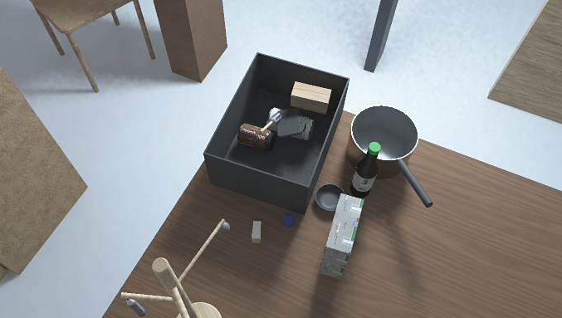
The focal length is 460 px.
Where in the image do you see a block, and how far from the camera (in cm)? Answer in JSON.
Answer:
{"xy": [310, 97], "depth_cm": 137.4}

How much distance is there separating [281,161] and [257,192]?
0.157 meters

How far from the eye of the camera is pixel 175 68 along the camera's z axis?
2648 millimetres

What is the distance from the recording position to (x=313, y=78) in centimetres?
144.5

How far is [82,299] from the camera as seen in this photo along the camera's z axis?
199.4 centimetres

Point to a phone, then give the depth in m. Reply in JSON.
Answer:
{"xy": [289, 123], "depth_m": 1.363}

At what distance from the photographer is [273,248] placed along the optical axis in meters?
1.280

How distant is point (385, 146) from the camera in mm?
1466

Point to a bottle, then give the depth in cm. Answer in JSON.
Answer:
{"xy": [365, 172], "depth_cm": 125.0}

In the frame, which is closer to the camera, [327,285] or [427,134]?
[327,285]

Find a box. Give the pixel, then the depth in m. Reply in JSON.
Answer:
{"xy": [341, 236], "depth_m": 1.097}

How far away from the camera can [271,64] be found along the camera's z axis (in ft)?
4.789

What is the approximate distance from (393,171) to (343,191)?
0.163 metres

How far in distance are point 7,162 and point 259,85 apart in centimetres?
100.6

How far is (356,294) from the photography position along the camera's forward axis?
3.990 feet

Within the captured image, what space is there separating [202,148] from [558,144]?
1.913 meters

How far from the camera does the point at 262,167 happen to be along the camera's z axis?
4.649 ft

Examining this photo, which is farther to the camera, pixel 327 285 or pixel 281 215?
pixel 281 215

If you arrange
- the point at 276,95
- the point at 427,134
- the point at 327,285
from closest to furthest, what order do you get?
the point at 327,285, the point at 276,95, the point at 427,134

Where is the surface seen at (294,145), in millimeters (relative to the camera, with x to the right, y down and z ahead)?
(42, -42, 1462)

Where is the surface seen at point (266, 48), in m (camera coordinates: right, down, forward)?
(-0.090, -0.669, 2.815)
